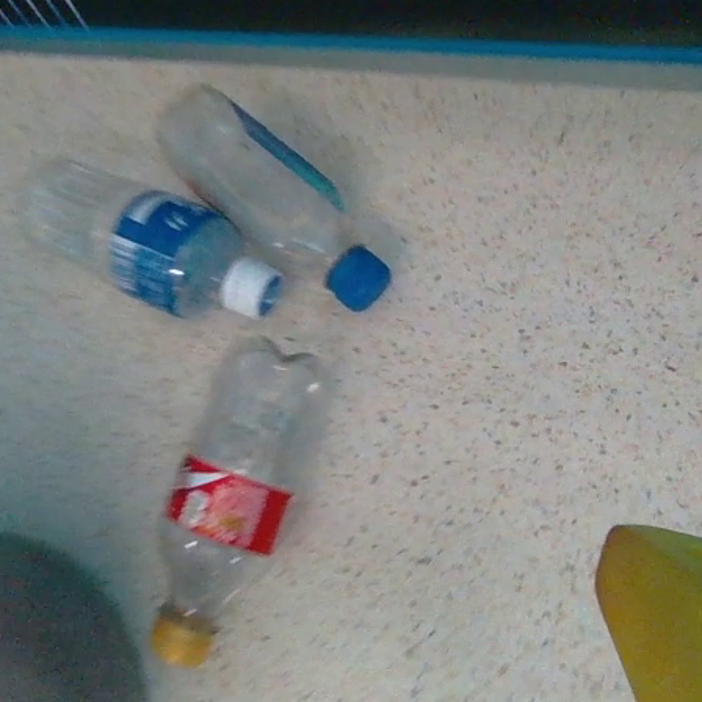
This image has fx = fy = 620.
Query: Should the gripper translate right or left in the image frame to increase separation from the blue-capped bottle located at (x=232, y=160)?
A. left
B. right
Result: B
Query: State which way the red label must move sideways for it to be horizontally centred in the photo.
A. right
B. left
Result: A
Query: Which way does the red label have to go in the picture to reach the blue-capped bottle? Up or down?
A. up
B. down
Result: A
